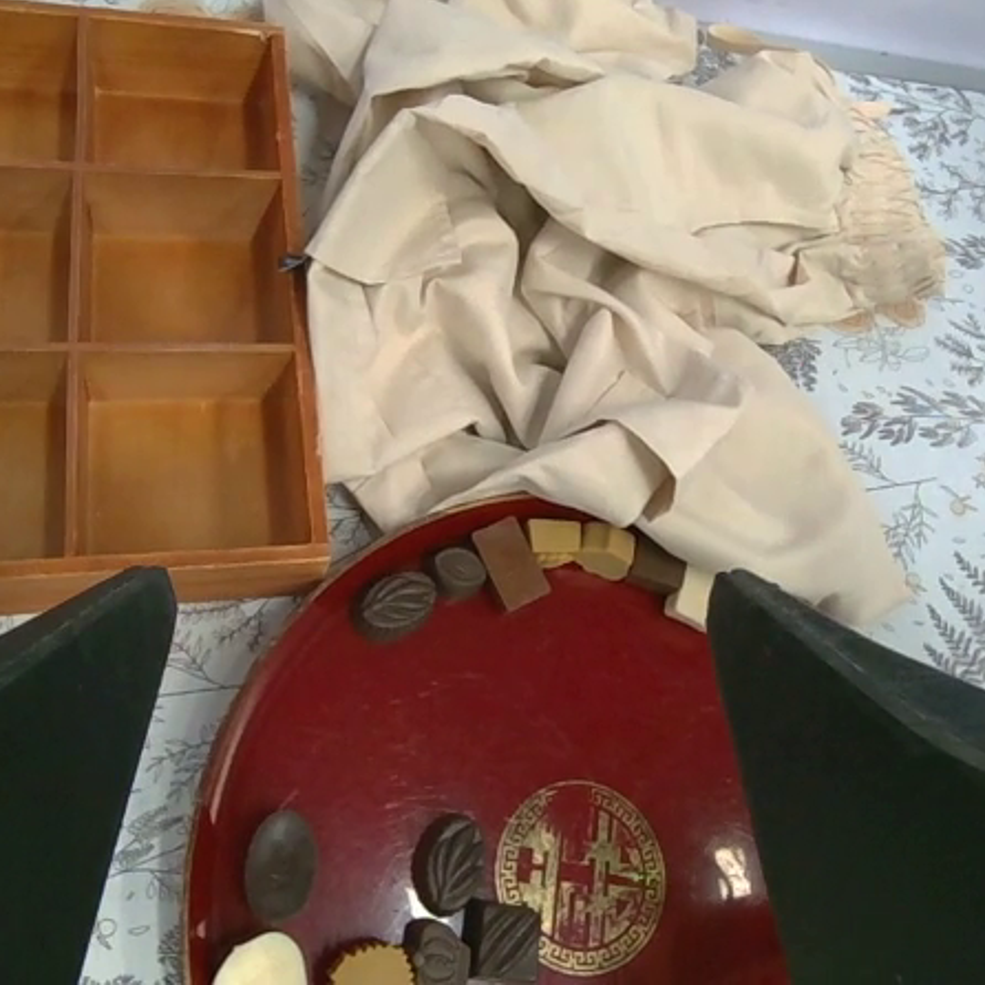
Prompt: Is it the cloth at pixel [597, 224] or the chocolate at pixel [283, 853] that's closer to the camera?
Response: That would be the chocolate.

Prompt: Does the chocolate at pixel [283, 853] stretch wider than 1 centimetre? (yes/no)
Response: yes

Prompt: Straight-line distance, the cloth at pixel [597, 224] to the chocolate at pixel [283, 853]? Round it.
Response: Looks like 28 centimetres.

